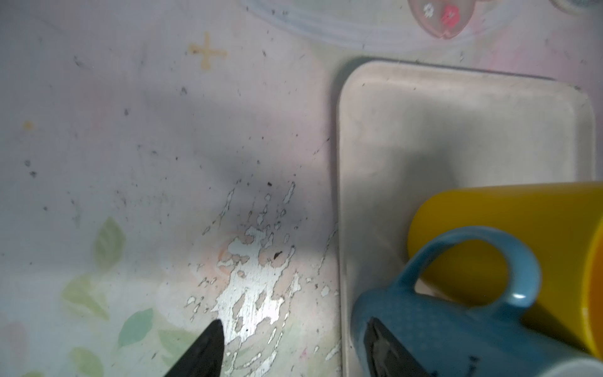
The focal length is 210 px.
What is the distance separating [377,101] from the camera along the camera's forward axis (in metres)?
0.171

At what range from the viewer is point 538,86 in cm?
21.3

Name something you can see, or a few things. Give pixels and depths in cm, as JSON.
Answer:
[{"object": "light blue cup", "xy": [457, 326], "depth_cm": 9.8}]

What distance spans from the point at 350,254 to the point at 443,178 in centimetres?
10.6

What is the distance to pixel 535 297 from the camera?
89 mm

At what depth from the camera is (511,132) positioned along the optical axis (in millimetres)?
204

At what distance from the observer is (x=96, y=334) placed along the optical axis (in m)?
0.134

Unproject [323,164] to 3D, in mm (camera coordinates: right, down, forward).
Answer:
(22, -28, 164)

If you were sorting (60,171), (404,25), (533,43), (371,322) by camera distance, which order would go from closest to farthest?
(371,322), (60,171), (404,25), (533,43)

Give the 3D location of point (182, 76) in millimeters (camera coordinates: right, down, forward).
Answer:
(-74, -79, 140)

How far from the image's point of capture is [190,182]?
0.471ft

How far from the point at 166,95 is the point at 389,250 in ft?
0.648

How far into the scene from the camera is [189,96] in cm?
14.1

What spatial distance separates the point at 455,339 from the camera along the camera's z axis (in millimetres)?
94

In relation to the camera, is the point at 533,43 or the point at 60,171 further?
the point at 533,43

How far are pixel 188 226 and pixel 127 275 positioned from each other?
4.7 cm

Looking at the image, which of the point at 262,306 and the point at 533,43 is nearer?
the point at 262,306

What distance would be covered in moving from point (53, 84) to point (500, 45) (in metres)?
0.353
